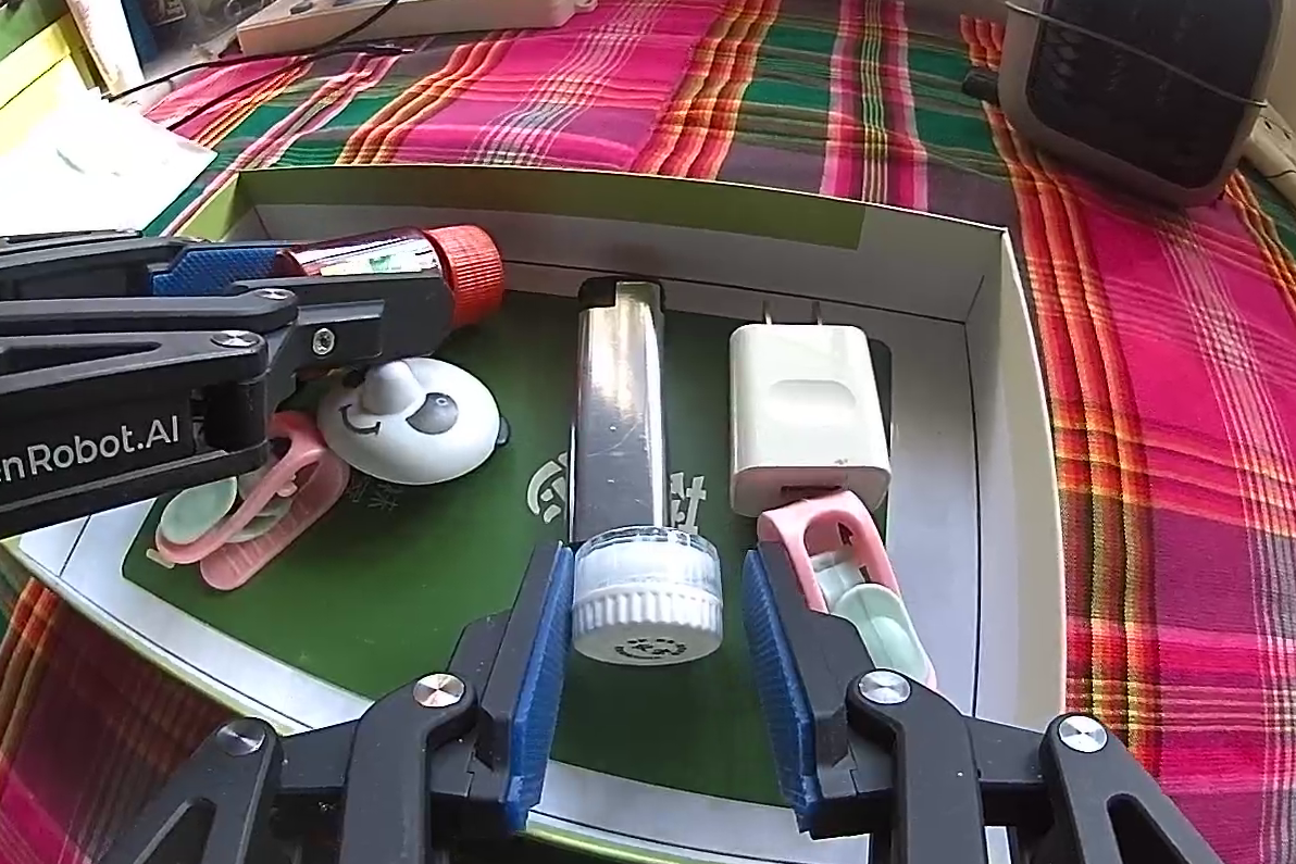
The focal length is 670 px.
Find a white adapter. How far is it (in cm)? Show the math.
Location: (805, 398)
Edge pixels: (731, 419), (882, 417)
Size in pixels = sqrt((882 - 731)^2 + (419 - 417)^2) = 151 px
True size ≈ 3.2 cm
Distance = focal length * true size / size in pixels = 670 * 3.2 / 151 = 14.2 cm
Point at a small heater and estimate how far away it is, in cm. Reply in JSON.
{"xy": [1148, 11], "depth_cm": 16.9}
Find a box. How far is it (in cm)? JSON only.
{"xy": [973, 521], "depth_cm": 13.9}
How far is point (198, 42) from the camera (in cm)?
43.1
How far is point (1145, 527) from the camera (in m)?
0.135
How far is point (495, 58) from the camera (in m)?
0.308
